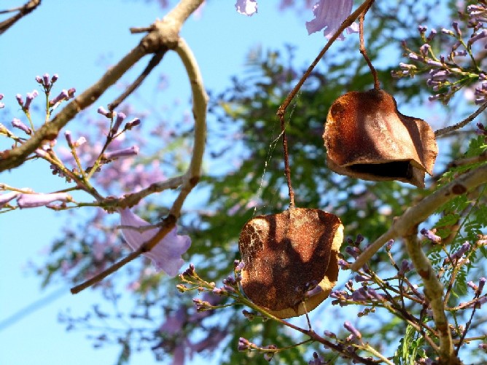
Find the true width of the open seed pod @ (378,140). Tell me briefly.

Just about 0.063 m.

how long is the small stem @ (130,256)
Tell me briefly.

I make the small stem @ (130,256) about 0.058 m.

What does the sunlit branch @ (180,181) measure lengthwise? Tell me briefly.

It comes to about 0.115 m.

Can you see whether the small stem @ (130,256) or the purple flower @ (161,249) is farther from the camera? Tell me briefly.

The purple flower is farther.

